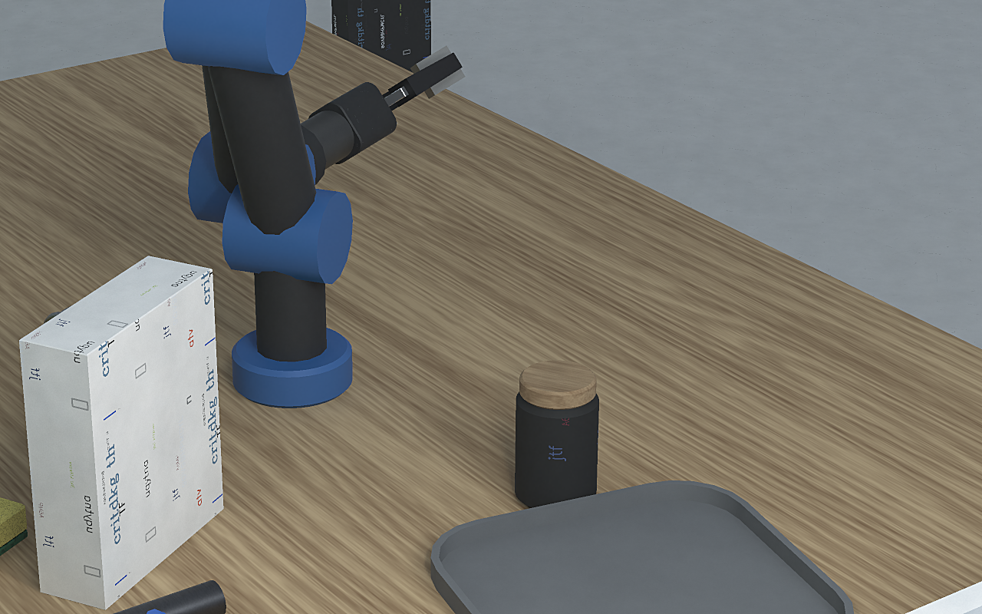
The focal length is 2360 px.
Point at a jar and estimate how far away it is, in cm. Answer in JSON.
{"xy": [556, 434], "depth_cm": 179.1}
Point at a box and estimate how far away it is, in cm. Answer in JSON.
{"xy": [123, 429], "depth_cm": 167.2}
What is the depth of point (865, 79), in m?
4.732
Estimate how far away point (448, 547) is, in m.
1.765
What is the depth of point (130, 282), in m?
1.722
